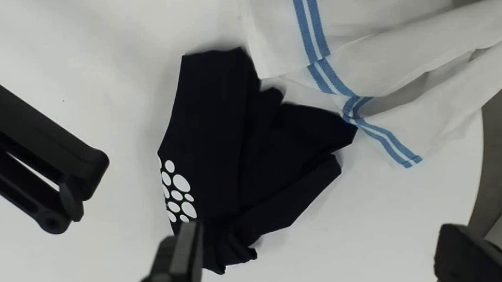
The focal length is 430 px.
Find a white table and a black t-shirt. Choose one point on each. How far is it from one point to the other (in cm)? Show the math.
White table: pixel (119, 66), depth ≈ 54.6 cm
Black t-shirt: pixel (212, 136), depth ≈ 55.1 cm
Difference in the image plane ≈ 14.8 cm
Depth difference = 55.1 - 54.6 = 0.5 cm
Total distance = √(difference in the image plane² + depth difference²) = √(14.8² + 0.5²) = 14.8 cm
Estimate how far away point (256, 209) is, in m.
0.602
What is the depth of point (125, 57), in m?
0.540
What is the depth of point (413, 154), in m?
0.538
